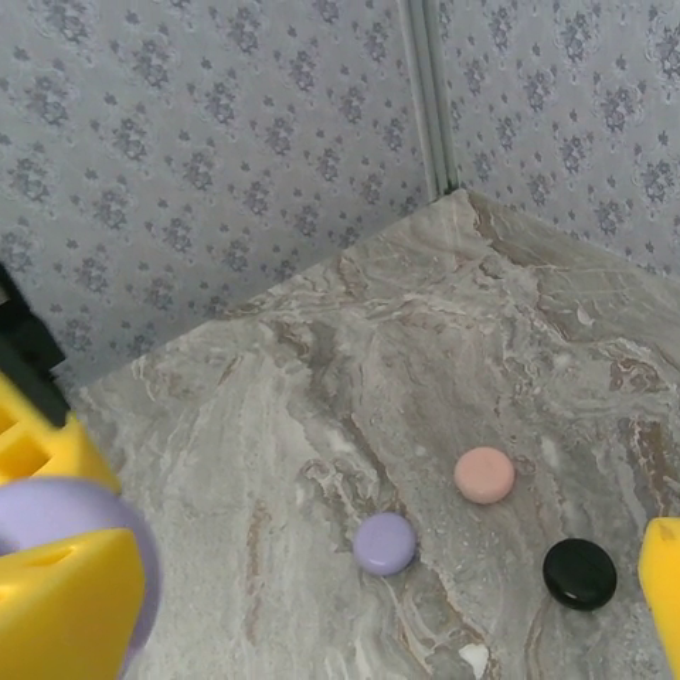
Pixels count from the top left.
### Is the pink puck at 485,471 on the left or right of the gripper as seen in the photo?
The pink puck at 485,471? right.

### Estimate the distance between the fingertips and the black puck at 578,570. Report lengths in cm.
Something like 34.1 cm.

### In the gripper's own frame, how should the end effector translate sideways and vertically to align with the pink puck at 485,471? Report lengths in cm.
It's 8.1 cm to the right and 22.5 cm down in the gripper's frame.

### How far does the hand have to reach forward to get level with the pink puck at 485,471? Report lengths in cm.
Roughly 29.4 cm ahead of the tips.

